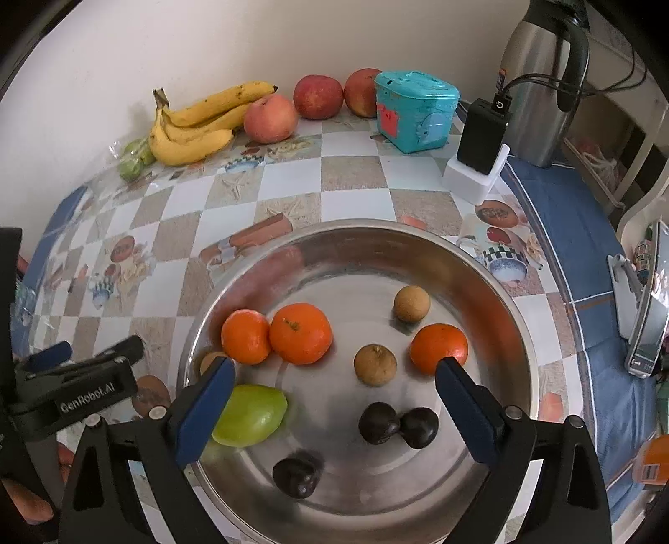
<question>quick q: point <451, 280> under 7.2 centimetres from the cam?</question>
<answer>no</answer>
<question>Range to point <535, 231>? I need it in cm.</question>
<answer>~20.3 centimetres</answer>
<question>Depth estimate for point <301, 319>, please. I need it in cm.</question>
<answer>~15.3 centimetres</answer>
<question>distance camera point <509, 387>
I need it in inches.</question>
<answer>~5.2 inches</answer>
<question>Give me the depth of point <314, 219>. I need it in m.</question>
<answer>~0.226 metres</answer>
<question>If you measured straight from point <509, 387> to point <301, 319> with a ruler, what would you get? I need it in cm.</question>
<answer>~14.6 centimetres</answer>
